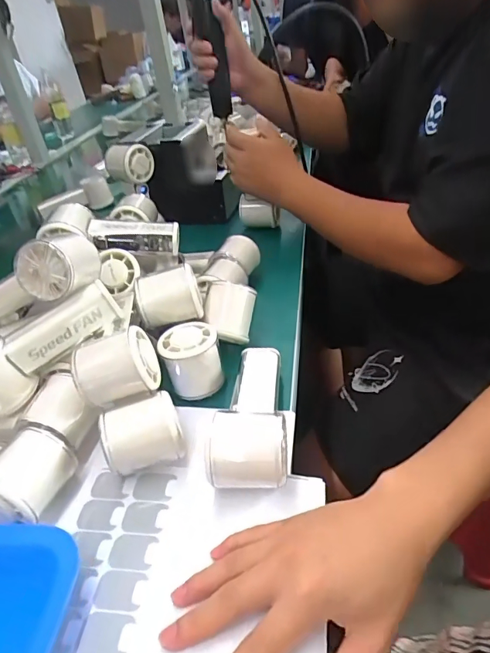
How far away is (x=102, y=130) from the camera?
1.585 meters

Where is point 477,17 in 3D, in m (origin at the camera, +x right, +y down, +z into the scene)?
(0.290, -0.387, 0.558)

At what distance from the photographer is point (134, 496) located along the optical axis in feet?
1.171

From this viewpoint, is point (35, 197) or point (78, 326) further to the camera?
point (35, 197)

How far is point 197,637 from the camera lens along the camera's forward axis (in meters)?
0.264

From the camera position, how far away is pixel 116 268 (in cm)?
49.0

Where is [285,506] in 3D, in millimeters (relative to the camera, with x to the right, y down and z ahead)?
(31, 136, 336)

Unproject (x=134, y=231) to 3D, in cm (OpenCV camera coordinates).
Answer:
(-12.6, -10.9, 51.2)

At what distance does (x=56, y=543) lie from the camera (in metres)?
0.302

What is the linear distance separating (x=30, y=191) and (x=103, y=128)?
34.7 centimetres

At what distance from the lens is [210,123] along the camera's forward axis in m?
1.031

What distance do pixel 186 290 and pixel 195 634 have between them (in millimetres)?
270

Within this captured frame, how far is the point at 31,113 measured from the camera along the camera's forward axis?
128.0 centimetres

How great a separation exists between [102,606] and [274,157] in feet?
1.800

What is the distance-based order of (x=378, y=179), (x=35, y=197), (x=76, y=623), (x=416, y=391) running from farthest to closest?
(x=35, y=197) > (x=378, y=179) > (x=416, y=391) > (x=76, y=623)

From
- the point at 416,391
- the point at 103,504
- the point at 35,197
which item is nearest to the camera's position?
the point at 103,504

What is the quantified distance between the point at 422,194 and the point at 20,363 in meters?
0.465

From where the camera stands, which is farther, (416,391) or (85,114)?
(85,114)

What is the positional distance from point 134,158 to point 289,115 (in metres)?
0.301

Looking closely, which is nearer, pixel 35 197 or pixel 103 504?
pixel 103 504

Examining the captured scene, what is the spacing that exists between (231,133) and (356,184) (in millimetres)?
420

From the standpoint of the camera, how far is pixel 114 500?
0.357m

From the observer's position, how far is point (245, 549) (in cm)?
29.1
